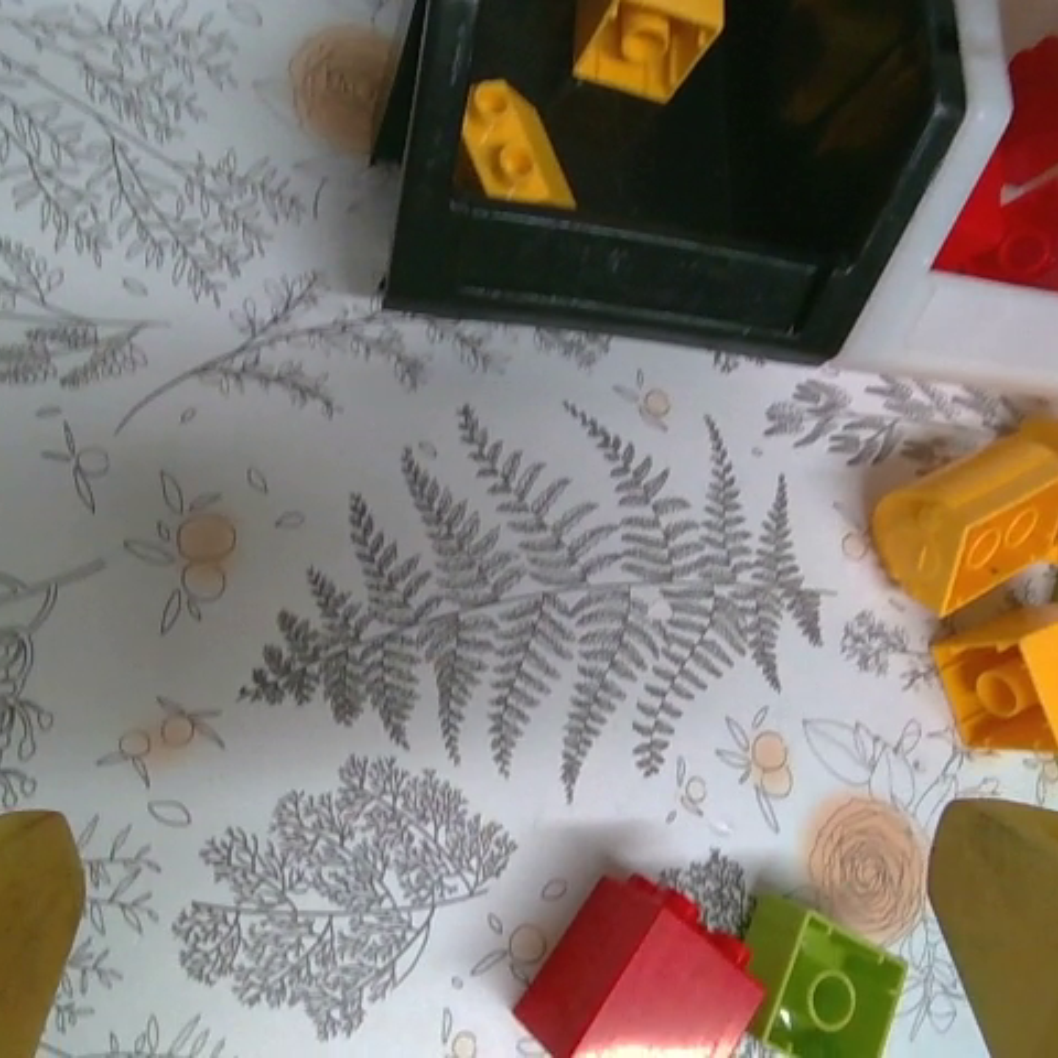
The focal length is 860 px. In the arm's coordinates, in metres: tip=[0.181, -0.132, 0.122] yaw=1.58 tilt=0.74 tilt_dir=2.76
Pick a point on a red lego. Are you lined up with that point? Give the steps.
Red lego: pixel (635, 981)
Spot straight below the gripper: (345, 782)
Gap right in the image ≈ 0.057 m
Gap up in the image ≈ -0.041 m
Image right, in the arm's axes = (cos(yaw), sin(yaw)) = (cos(1.58), sin(1.58)) = (-0.009, 1.000)
Image up, in the arm's axes = (-sin(yaw), cos(yaw)) = (-1.000, -0.009)
Move = gap right × image right + gap up × image up = 0.057 × (-0.009, 1.000) + (-0.041) × (-1.000, -0.009) = (0.040, 0.057) m
Target = tip + move = (0.181, -0.132) + (0.040, 0.057) = (0.221, -0.075) m
Distance to move = √(0.040² + 0.057²) = 0.070 m
Lined up (within 0.02 m)? 0.070 ≥ 0.02, so no
